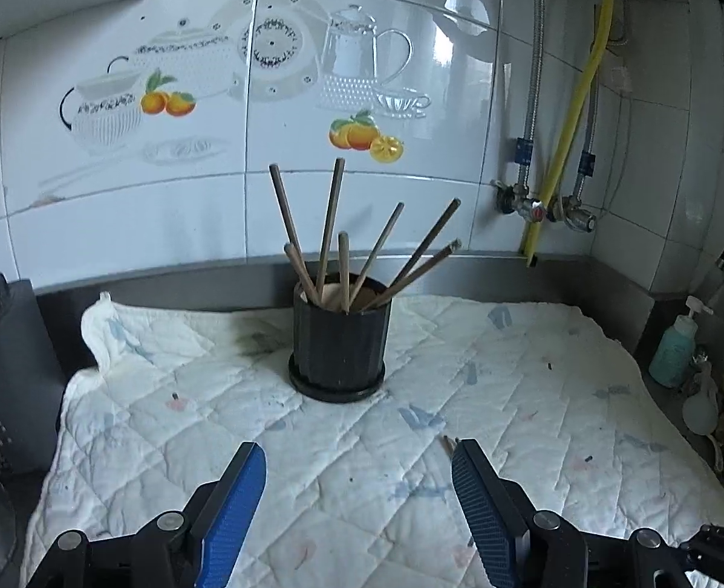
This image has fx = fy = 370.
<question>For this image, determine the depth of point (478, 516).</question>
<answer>84 millimetres</answer>
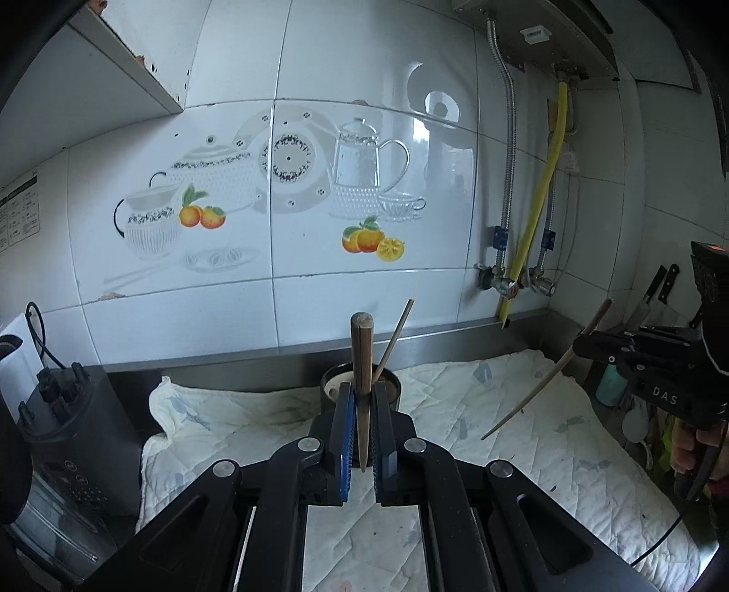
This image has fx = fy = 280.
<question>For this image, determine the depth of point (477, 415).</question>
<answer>445 millimetres</answer>
